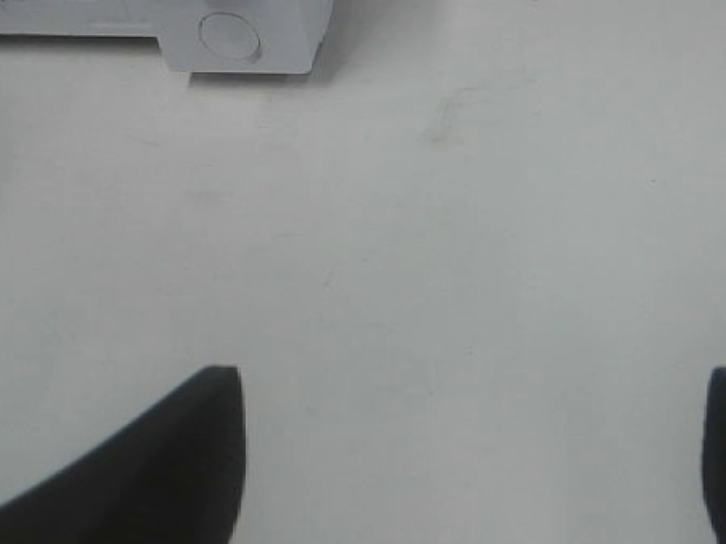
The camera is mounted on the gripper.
[request] side-to-side offset of the button located at x=228, y=36 from fingertips
[reply] left 5.7 inches
[request] Given the gripper's current pointing direction, how far ahead of the fingertips is the button located at x=228, y=36?
[reply] 15.9 inches
